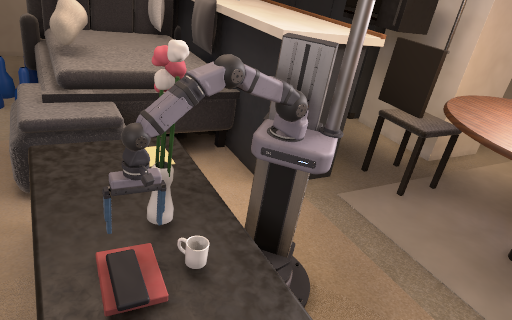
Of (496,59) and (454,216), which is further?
(496,59)

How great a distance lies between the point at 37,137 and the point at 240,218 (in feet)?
3.649

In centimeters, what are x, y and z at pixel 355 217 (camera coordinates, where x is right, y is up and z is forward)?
(61.1, -35.3, 230.9)

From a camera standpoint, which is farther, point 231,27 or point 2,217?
point 231,27

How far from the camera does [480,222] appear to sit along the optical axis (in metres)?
2.474

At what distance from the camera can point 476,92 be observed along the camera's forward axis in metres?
3.136

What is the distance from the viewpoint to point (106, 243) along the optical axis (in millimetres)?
1168

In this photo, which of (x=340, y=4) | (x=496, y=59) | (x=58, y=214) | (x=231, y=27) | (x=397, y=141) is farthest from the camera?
(x=340, y=4)

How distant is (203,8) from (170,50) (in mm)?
1765

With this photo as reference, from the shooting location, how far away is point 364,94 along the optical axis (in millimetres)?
3896

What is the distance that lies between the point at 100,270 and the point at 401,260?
5.137ft

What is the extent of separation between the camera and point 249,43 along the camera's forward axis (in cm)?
242.7

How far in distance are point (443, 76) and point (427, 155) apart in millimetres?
676

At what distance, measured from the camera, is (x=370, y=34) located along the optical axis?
2304 millimetres

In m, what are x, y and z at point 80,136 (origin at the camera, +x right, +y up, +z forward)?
(-0.913, 0.122, 1.957)

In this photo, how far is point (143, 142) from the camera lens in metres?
0.932

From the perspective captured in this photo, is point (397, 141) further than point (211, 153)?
Yes

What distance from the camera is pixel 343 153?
10.311 ft

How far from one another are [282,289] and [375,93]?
3010 millimetres

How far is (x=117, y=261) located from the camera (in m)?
1.047

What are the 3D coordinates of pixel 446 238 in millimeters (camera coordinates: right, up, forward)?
(1137, -469, 2245)

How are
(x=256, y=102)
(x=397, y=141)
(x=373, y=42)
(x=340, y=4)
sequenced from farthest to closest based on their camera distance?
1. (x=340, y=4)
2. (x=397, y=141)
3. (x=256, y=102)
4. (x=373, y=42)

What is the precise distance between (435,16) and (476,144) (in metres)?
1.285
